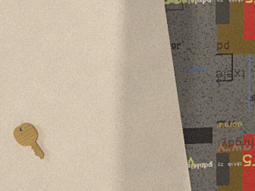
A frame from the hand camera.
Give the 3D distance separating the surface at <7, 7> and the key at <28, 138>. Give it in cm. 13.3 centimetres.
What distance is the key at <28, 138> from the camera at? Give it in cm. 36.3 centimetres.
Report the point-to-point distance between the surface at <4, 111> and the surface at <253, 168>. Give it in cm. 27.5 centimetres.
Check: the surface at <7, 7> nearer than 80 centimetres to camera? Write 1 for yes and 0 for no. 1
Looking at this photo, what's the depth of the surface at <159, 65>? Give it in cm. 34.9 centimetres.
